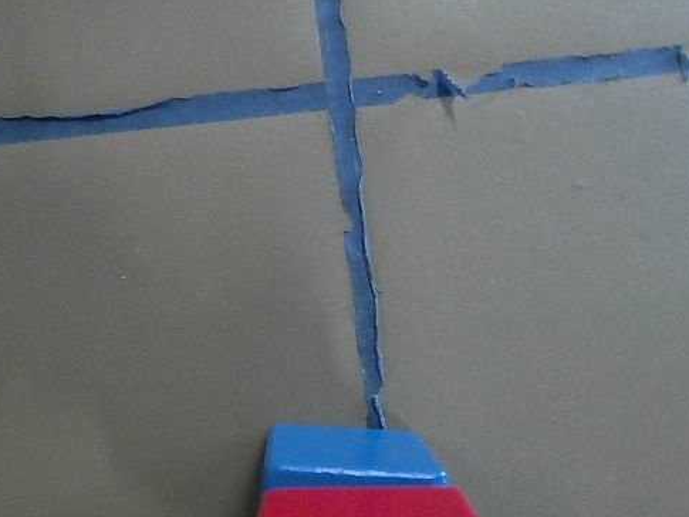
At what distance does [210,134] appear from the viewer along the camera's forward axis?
225mm

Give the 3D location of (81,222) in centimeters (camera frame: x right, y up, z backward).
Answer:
(-8.9, 1.2, -22.1)

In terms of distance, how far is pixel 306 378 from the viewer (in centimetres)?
22.6

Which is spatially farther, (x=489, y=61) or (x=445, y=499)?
(x=489, y=61)

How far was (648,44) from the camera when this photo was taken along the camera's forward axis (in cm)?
24.1

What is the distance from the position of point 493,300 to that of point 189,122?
0.122 m

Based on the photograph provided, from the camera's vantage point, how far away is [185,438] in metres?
0.221

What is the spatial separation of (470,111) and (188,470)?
0.157 meters

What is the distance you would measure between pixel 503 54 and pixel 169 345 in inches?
6.09

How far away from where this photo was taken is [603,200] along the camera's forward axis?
0.779ft

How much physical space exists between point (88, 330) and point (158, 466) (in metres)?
0.051

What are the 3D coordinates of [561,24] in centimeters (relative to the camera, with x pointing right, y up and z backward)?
(7.8, 8.4, -23.8)

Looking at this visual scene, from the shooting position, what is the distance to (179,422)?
22.1cm

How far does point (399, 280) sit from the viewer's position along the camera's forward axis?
23.0 centimetres

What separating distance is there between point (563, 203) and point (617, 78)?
5.0cm

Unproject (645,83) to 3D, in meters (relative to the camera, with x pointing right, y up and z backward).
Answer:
(0.108, 0.063, -0.240)

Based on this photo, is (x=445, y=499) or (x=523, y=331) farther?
(x=523, y=331)

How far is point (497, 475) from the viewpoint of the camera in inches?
9.08

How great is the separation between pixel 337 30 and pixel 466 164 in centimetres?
6.5

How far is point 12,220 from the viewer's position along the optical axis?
218mm

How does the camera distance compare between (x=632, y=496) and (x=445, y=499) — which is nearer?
(x=445, y=499)
